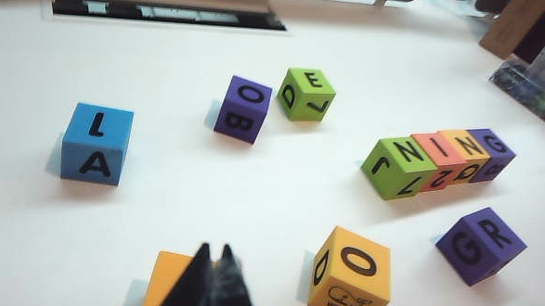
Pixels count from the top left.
> From the gripper's perspective, how far above or below its aim is the yellow block at column 350, row 283, in centimeters? Use a full sentence.
Aligning the fingers with the yellow block at column 350, row 283, as seen in the wrist camera, takes a vertical move of 21.1 cm down.
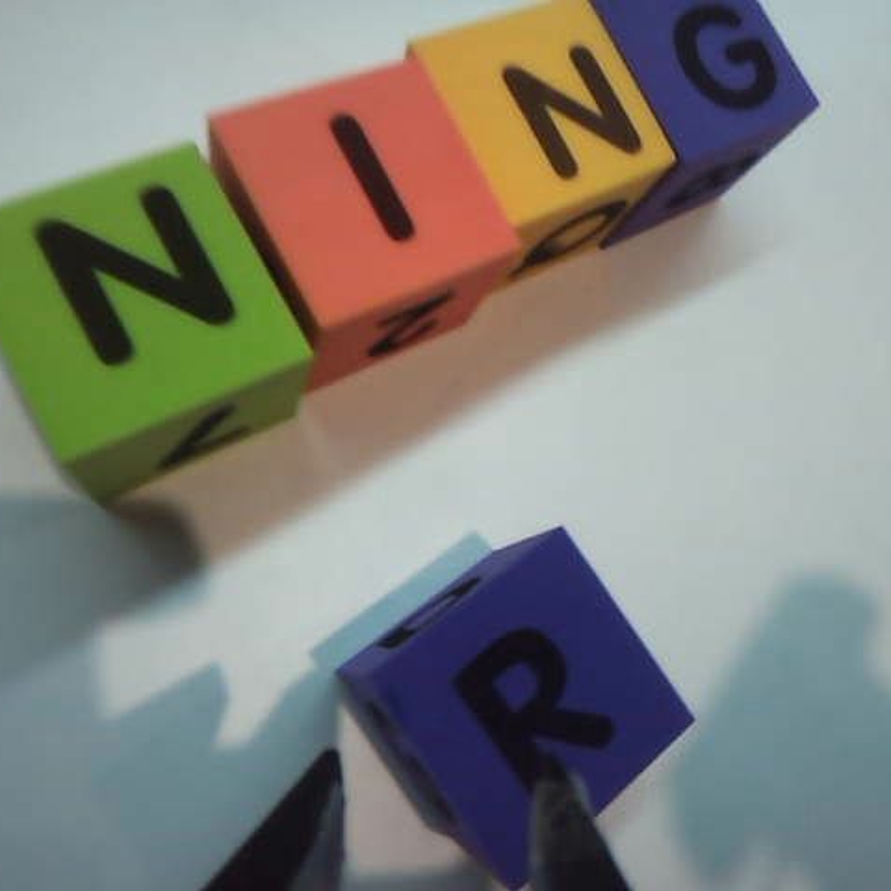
> From the gripper's perspective, how far above or below its aim is the yellow block at column 541, row 93, in centimeters? Use a full sentence.
Aligning the fingers with the yellow block at column 541, row 93, as seen in the wrist camera, takes a vertical move of 5.5 cm up.
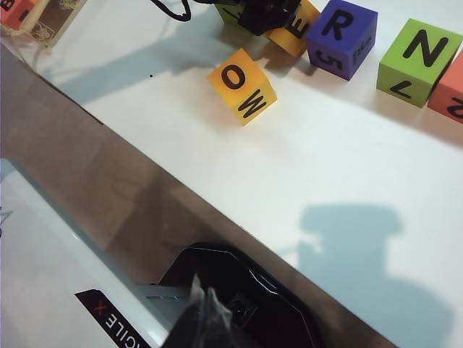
> From the gripper's perspective, how far above or below its aim is the green cube at column 423, row 48, in centimeters? Use a full sentence.
Aligning the fingers with the green cube at column 423, row 48, as seen in the wrist camera, takes a vertical move of 2.2 cm up.
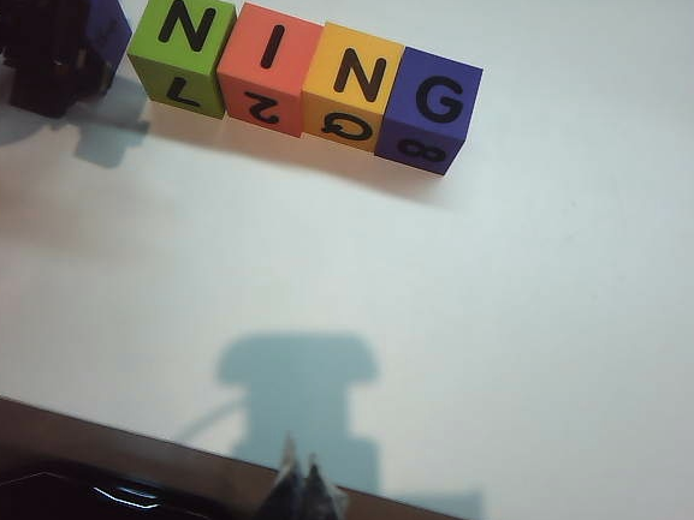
> From the gripper's perspective, how far above or below its aim is the red-orange cube at column 264, row 67, in centimeters? Use a full sentence.
Aligning the fingers with the red-orange cube at column 264, row 67, as seen in the wrist camera, takes a vertical move of 1.1 cm up.
